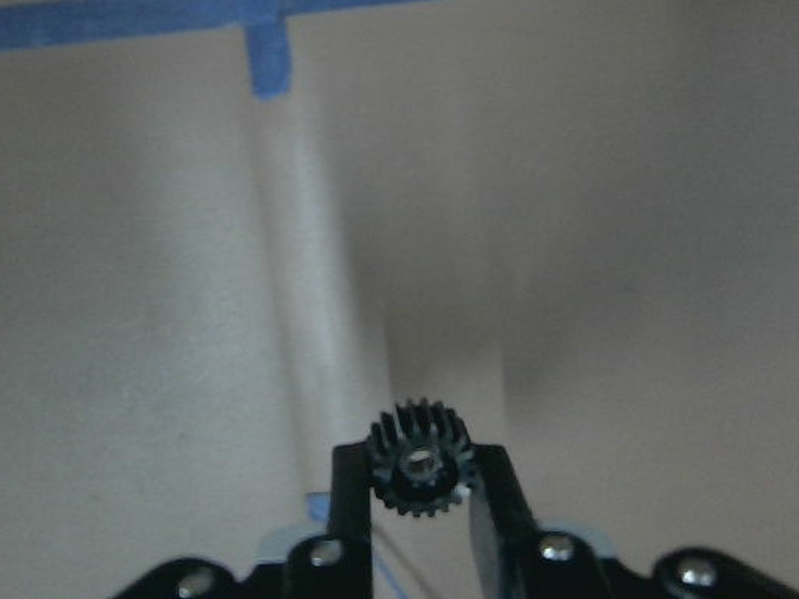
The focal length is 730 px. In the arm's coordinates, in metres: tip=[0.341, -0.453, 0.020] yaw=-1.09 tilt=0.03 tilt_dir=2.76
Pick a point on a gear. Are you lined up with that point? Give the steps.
Gear: pixel (419, 444)
Where the gripper would land: (418, 491)
Offset right in the picture ≈ 0.000 m
Offset up in the picture ≈ 0.016 m
Picture right, in the arm's axes = (cos(yaw), sin(yaw)) = (cos(-1.09), sin(-1.09)) = (0.462, -0.887)
Picture up, in the arm's axes = (-sin(yaw), cos(yaw)) = (0.887, 0.462)
Move = offset right · picture right + offset up · picture up = 0.000 · (0.462, -0.887) + 0.016 · (0.887, 0.462) = (0.014, 0.007) m
New position = tip + move = (0.341, -0.453) + (0.014, 0.007) = (0.355, -0.446) m
Distance to move = √(0.014² + 0.007²) = 0.016 m
Lined up (within 0.02 m)? 0.016 < 0.02, so yes
